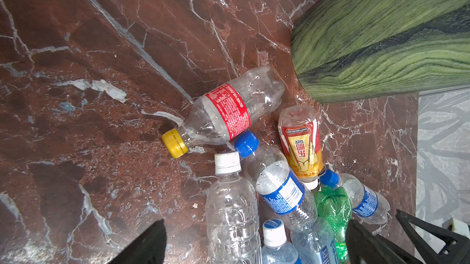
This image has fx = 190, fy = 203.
**do the fingertips overshoot the wavy green bin at pixel (407, 29) when the gripper goes 300 millimetres forward? (Y/N)**
Y

**If the robot moves its gripper to the left, does the gripper head away from the wavy green bin at pixel (407, 29)? (Y/N)**
Y

**Does sliding the white-capped bottle at pixel (234, 254) across to the green bottle at pixel (334, 208) bring it closer to the camera or take it farther from the camera?**
farther

